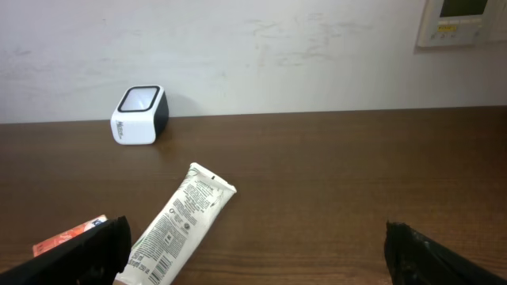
Q: In normalised coordinates running from -1 at the left edge to +1 at the right edge, is the tube's horizontal coordinate negative or positive?
A: negative
Q: If this picture were projected onto a screen, which side would the tube be on for the audience in front: left or right?
A: left
Q: If you stood behind the camera looking the way it points, which hand would be on the side of the barcode: right or left?
A: left
Q: Should a rope on the barcode be pulled rightwards to centre it in the frame?
A: yes
